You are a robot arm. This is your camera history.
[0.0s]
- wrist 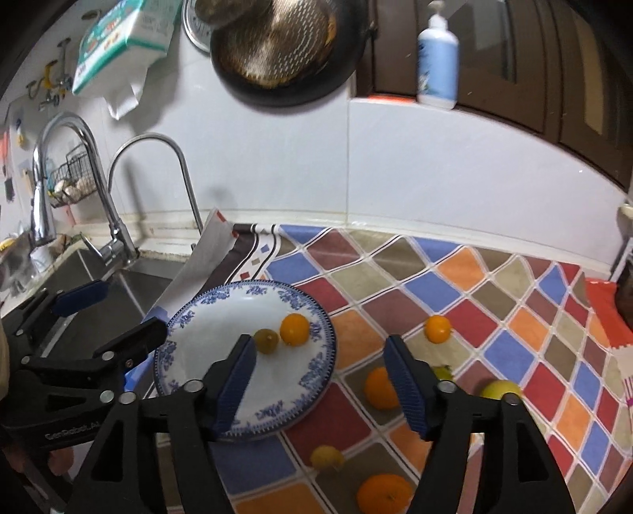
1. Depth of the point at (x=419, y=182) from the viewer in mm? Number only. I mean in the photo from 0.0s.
331
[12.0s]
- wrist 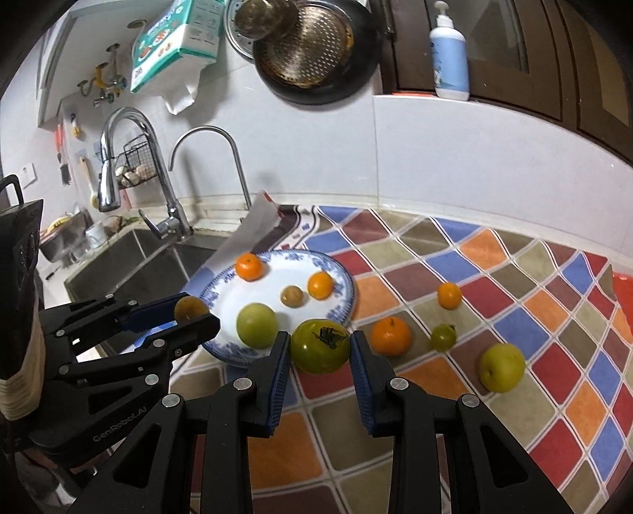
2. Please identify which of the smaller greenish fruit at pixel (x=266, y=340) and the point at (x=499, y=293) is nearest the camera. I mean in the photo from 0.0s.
smaller greenish fruit at pixel (x=266, y=340)
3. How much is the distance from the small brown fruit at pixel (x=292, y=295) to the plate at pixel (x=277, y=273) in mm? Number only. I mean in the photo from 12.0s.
84
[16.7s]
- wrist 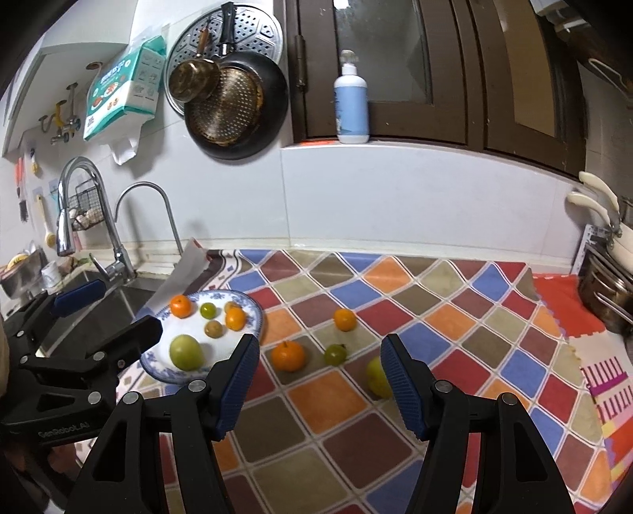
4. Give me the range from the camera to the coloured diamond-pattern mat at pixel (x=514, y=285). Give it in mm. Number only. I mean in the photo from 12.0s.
283
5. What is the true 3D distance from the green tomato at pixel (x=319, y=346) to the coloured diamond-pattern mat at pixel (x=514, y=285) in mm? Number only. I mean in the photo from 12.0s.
344
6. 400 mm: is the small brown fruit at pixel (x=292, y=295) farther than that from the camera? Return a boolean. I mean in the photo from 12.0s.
False
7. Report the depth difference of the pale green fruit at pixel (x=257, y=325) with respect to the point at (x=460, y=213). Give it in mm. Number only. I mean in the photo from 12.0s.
-123
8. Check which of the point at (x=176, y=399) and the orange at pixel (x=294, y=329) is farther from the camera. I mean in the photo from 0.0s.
orange at pixel (x=294, y=329)
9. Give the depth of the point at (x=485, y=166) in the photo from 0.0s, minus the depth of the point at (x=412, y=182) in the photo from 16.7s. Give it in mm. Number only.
-115
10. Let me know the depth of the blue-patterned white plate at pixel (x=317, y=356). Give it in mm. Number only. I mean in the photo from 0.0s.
246
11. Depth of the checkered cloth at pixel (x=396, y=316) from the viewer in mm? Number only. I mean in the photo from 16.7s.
366
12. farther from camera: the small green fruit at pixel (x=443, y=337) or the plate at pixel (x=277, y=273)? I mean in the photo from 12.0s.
plate
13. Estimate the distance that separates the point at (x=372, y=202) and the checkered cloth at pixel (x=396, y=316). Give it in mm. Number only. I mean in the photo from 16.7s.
212
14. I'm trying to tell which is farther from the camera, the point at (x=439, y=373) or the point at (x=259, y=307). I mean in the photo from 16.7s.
point at (x=259, y=307)
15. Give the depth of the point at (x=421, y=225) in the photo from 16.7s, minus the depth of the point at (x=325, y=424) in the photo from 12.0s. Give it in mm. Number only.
248
